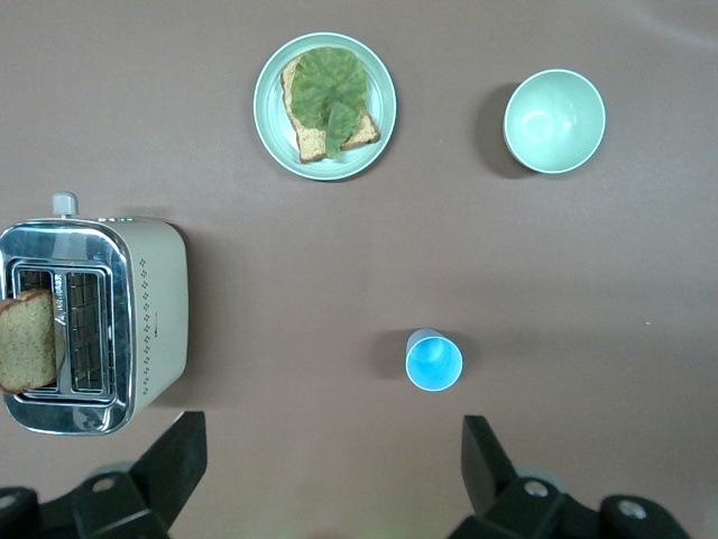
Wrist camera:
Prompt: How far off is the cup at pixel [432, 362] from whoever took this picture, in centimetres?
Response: About 64.4 cm.

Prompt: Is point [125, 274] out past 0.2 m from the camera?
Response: Yes.

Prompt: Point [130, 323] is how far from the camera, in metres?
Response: About 0.491 m.

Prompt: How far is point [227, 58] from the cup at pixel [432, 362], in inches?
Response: About 20.9 in.

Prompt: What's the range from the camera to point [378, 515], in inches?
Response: About 27.9 in.

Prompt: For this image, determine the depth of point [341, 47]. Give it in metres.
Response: About 0.600 m.

